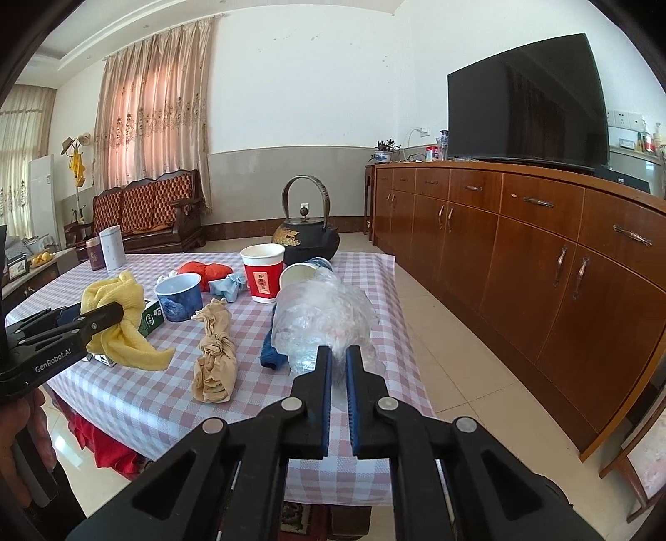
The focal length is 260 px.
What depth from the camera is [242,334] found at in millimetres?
312

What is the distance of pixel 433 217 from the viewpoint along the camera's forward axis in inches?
51.81

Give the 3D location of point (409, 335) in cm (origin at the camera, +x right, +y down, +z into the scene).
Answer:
(32.2, 21.0, 107.2)

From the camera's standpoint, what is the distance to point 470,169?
0.945 meters

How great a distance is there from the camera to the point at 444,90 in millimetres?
1471

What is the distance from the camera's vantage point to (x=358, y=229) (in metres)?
2.842

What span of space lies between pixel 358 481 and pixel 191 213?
103.40 inches

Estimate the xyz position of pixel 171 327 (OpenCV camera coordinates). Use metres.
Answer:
(-0.243, 0.060, 0.319)

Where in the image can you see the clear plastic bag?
(325, 321)

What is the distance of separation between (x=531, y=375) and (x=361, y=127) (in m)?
2.691

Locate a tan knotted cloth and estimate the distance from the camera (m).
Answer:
(214,354), 0.234 m

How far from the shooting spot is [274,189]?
2524mm

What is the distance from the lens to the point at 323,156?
2.455 metres

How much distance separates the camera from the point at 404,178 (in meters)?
1.610

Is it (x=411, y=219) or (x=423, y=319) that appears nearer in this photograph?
(x=423, y=319)

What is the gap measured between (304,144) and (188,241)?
4.999 feet

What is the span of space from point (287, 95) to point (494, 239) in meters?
2.495

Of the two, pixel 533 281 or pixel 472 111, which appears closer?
pixel 533 281

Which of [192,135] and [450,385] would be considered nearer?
[450,385]
